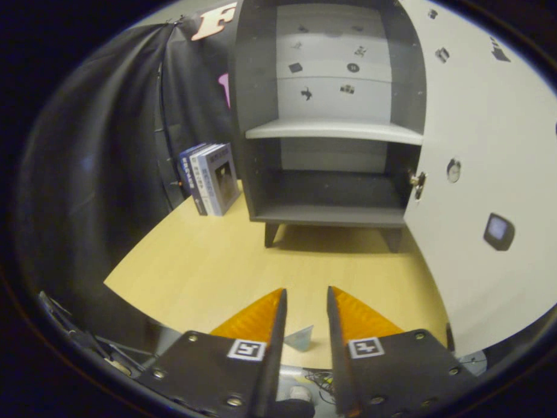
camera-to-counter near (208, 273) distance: 44 centimetres
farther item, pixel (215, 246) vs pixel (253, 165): pixel (215, 246)
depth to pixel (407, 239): 44 centimetres
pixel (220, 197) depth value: 67 centimetres
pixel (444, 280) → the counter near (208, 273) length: 47 centimetres
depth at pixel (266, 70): 40 centimetres
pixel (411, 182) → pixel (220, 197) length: 58 centimetres
